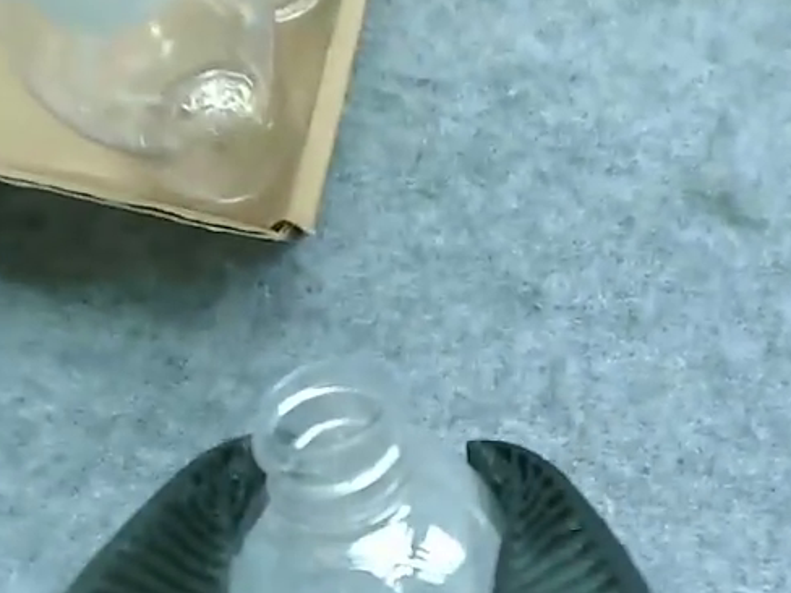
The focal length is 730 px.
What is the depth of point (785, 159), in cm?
21.1
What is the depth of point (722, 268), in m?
0.21
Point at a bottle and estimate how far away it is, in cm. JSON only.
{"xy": [166, 67], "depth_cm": 18.8}
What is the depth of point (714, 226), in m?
0.21
